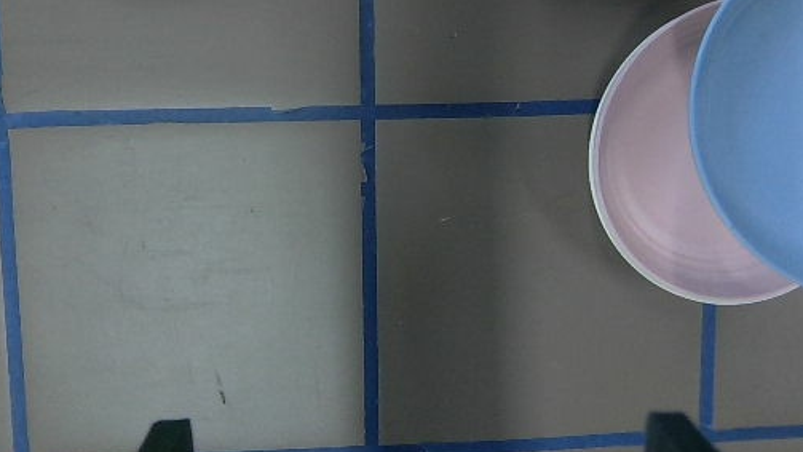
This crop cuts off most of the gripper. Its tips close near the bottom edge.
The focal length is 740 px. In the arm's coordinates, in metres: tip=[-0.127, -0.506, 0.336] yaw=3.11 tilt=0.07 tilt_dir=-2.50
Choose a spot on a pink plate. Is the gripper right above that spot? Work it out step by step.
Pink plate: pixel (656, 213)
Spot straight below the gripper: (350, 218)
Gap right in the image ≈ 0.208 m
Gap up in the image ≈ 0.000 m
Image right, in the arm's axes = (cos(yaw), sin(yaw)) = (cos(3.11), sin(3.11)) = (-1.000, 0.032)
Image up, in the arm's axes = (-sin(yaw), cos(yaw)) = (-0.032, -1.000)
Move = gap right × image right + gap up × image up = 0.208 × (-1.000, 0.032) + 0.000 × (-0.032, -1.000) = (-0.208, 0.007) m
Goal = tip + move = (-0.127, -0.506) + (-0.208, 0.007) = (-0.335, -0.499) m
Length of the move = √((-0.208)² + 0.007²) = 0.208 m
Lined up (within 0.02 m)? 0.208 ≥ 0.02, so no
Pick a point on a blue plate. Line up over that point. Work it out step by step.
Blue plate: pixel (776, 91)
Spot straight below the gripper: (350, 218)
Gap right in the image ≈ 0.261 m
Gap up in the image ≈ 0.080 m
Image right, in the arm's axes = (cos(yaw), sin(yaw)) = (cos(3.11), sin(3.11)) = (-1.000, 0.032)
Image up, in the arm's axes = (-sin(yaw), cos(yaw)) = (-0.032, -1.000)
Move = gap right × image right + gap up × image up = 0.261 × (-1.000, 0.032) + 0.080 × (-0.032, -1.000) = (-0.264, -0.072) m
Goal = tip + move = (-0.127, -0.506) + (-0.264, -0.072) = (-0.391, -0.578) m
Length of the move = √((-0.264)² + (-0.072)²) = 0.274 m
Lined up already (within 0.02 m)? 0.274 ≥ 0.02, so no
